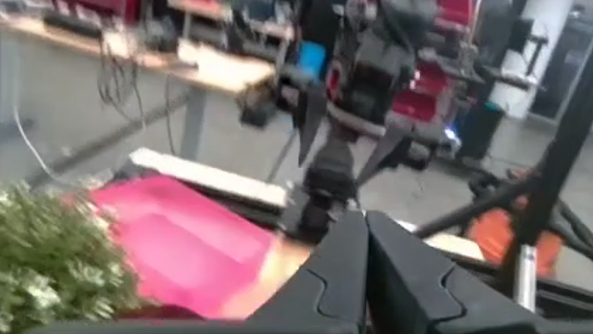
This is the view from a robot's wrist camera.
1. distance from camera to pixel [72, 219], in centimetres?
38.2 cm
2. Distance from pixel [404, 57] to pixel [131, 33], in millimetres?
2189 mm
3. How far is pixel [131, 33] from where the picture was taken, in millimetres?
2357 mm
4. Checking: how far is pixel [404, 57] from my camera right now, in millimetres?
468 mm
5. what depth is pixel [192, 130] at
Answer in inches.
102.3 in
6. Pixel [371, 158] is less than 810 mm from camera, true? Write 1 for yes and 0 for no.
1
